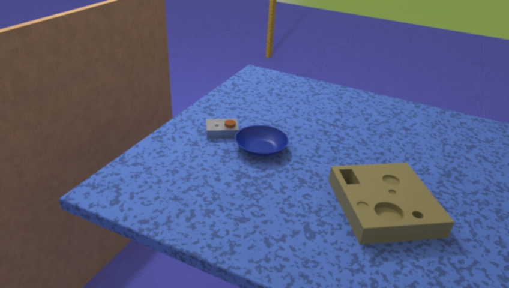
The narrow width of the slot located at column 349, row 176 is 2.9 cm.
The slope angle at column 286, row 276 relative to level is 0 deg.
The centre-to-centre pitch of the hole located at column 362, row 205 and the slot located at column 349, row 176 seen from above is 9.1 cm.
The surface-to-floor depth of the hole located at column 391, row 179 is 0.6 cm.
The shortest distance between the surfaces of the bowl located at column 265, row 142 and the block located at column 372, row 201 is 12.5 cm.
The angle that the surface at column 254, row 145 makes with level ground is 0 deg.
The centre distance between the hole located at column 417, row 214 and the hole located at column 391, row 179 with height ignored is 10.7 cm.
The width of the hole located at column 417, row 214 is 2.1 cm.
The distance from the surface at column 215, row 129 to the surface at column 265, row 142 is 12.7 cm.
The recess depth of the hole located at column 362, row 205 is 0.3 cm.
